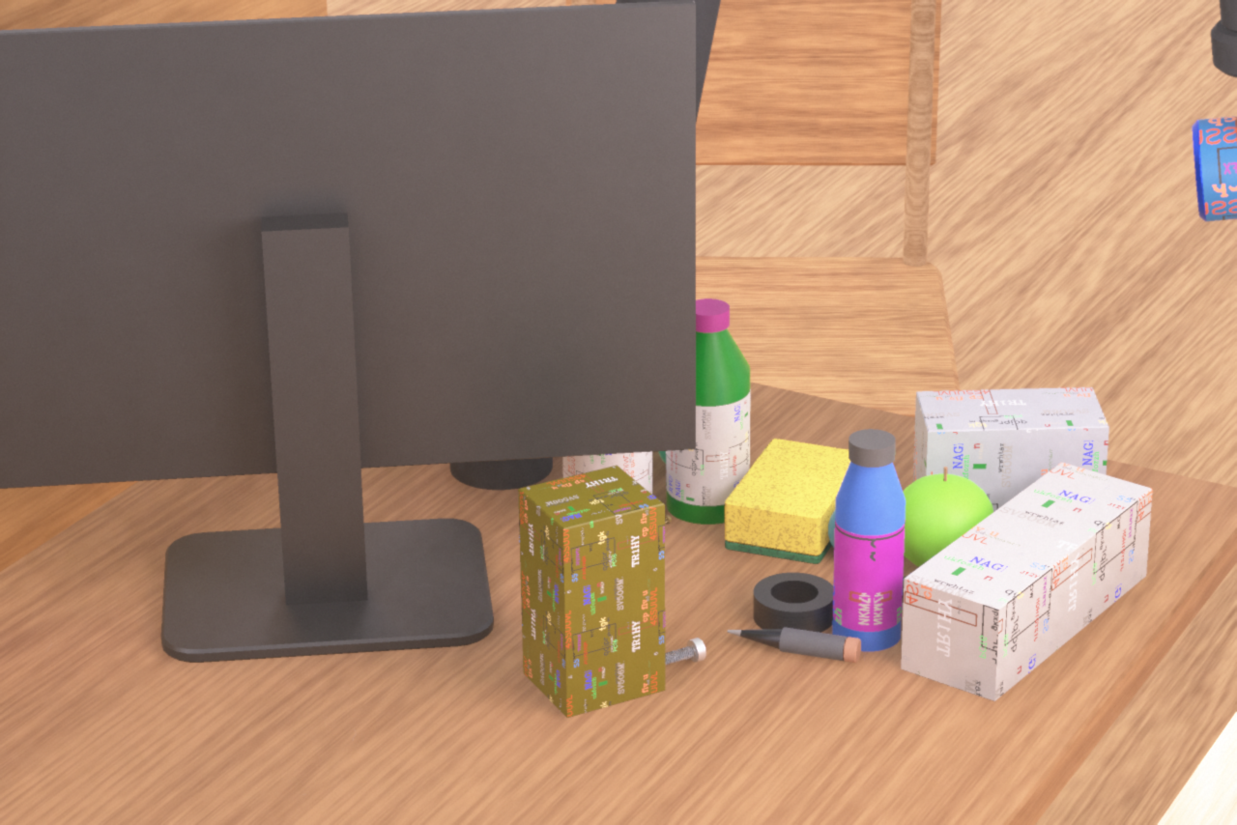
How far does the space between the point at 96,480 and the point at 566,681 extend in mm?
353

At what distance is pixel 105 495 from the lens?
7.635 feet

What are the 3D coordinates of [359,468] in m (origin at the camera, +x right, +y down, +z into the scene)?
(-0.171, 0.037, 2.010)

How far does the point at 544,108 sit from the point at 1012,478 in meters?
0.443

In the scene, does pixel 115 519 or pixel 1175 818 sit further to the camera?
pixel 115 519

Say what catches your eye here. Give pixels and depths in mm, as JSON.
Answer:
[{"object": "monitor", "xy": [343, 285], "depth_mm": 1953}]

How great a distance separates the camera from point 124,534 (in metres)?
2.164

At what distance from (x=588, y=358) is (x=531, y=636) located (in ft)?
0.638

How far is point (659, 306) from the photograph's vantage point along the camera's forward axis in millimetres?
2013

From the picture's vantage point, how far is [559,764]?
1882mm

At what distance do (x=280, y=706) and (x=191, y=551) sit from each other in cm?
21.0

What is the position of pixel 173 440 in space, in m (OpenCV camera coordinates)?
(-0.294, 0.018, 2.016)

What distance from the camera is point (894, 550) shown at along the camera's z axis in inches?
77.84

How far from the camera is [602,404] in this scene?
203.8cm

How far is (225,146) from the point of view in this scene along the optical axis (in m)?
1.933

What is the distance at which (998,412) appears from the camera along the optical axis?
2.140 meters

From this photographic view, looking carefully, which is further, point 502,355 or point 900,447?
point 900,447

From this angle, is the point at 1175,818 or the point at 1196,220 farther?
the point at 1196,220
